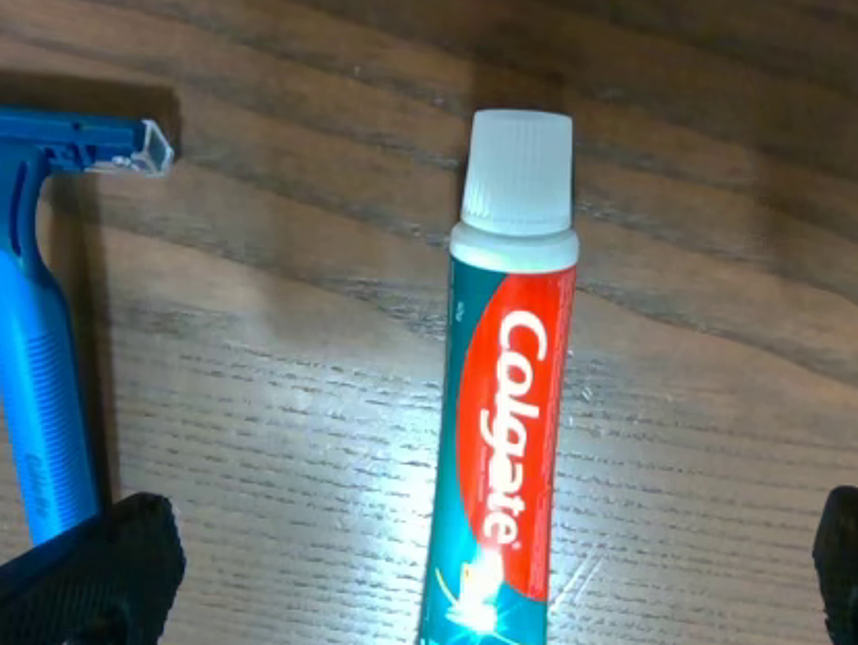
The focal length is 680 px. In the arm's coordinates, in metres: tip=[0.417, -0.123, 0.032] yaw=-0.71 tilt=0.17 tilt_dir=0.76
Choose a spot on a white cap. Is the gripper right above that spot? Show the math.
White cap: pixel (519, 175)
Spot straight below the gripper: (473, 448)
Offset right in the image ≈ 0.008 m
Offset up in the image ≈ 0.046 m
Image right, in the arm's axes = (cos(yaw), sin(yaw)) = (cos(-0.71), sin(-0.71)) = (0.758, -0.652)
Image up, in the arm's axes = (-sin(yaw), cos(yaw)) = (0.652, 0.758)
Move = offset right * image right + offset up * image up = 0.008 * (0.758, -0.652) + 0.046 * (0.652, 0.758) = (0.036, 0.030) m
Goal = tip + move = (0.417, -0.123) + (0.036, 0.030) = (0.453, -0.093) m
Length of the move = sqrt(0.036^2 + 0.030^2) = 0.047 m
Lined up (within 0.02 m)? 0.047 >= 0.02, so no
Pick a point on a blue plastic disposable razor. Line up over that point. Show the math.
Blue plastic disposable razor: pixel (32, 330)
Spot straight below the gripper: (473, 448)
Offset right in the image ≈ -0.074 m
Offset up in the image ≈ 0.019 m
Image right, in the arm's axes = (cos(yaw), sin(yaw)) = (cos(-0.71), sin(-0.71)) = (0.758, -0.652)
Image up, in the arm's axes = (-sin(yaw), cos(yaw)) = (0.652, 0.758)
Move = offset right * image right + offset up * image up = -0.074 * (0.758, -0.652) + 0.019 * (0.652, 0.758) = (-0.044, 0.063) m
Goal = tip + move = (0.417, -0.123) + (-0.044, 0.063) = (0.373, -0.060) m
Length of the move = sqrt((-0.044)^2 + 0.063^2) = 0.077 m
Lined up before the move (within 0.02 m)? 0.077 >= 0.02, so no
